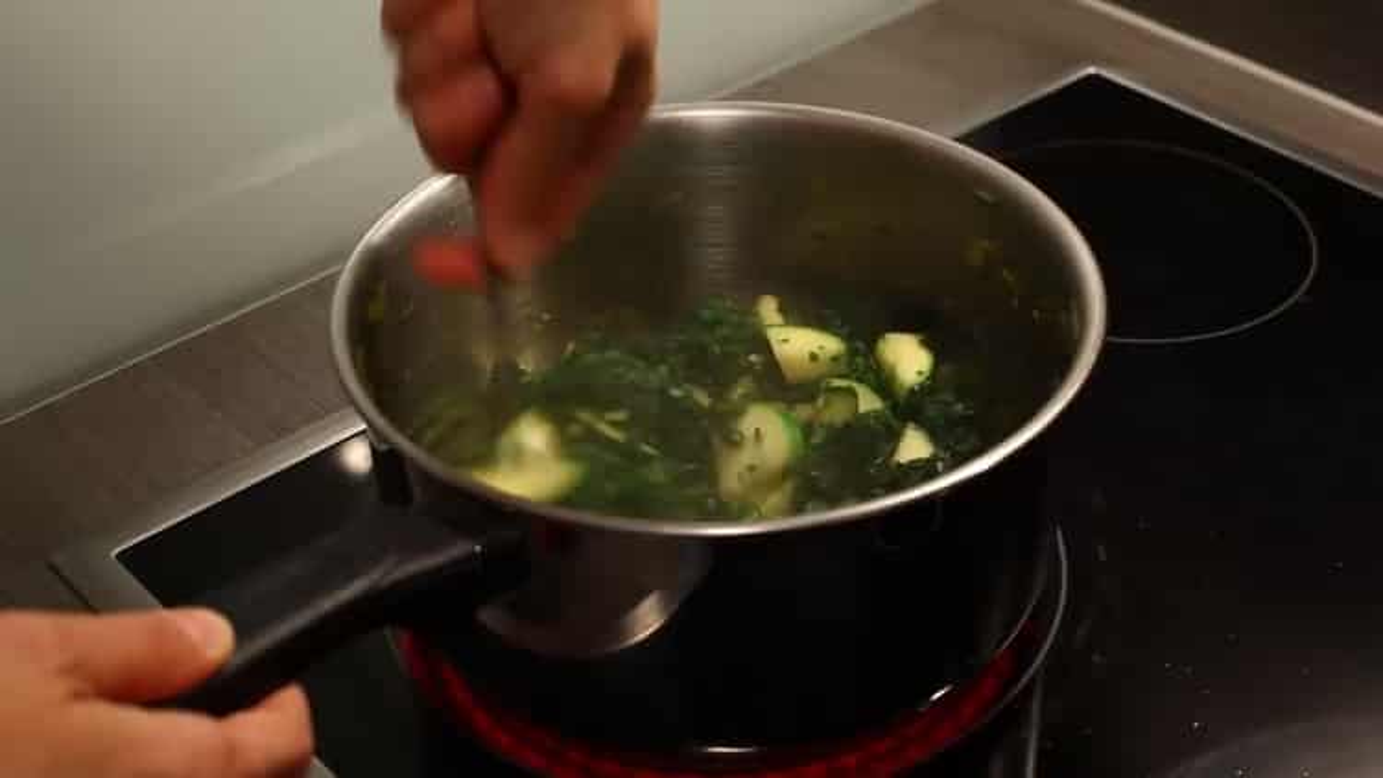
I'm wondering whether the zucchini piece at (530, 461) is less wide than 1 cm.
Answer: no
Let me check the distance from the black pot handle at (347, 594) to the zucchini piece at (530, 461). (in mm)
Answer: 142 mm
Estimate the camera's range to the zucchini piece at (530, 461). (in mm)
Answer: 749 mm
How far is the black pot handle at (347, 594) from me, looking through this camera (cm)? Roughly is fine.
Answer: 61 cm
